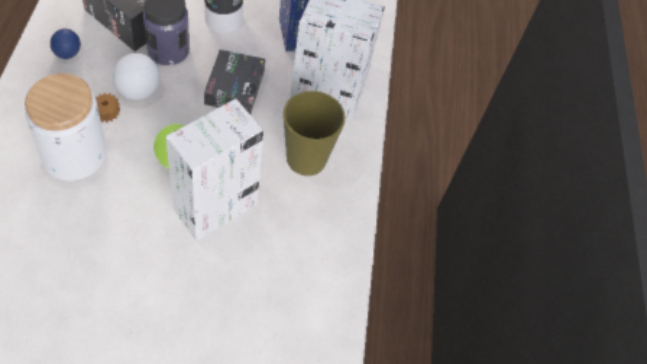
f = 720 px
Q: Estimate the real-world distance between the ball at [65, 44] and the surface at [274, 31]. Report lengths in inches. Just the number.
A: 12.6
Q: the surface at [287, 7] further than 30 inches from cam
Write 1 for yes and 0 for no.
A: 1
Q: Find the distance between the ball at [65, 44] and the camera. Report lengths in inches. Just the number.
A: 39.6
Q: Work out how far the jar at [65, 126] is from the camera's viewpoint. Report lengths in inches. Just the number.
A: 32.9
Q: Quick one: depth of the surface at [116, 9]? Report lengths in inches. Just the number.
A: 39.9
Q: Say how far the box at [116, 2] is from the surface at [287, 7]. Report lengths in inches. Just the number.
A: 9.9
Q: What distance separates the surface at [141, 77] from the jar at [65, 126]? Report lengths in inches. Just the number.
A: 6.5
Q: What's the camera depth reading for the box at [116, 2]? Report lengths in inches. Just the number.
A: 40.1
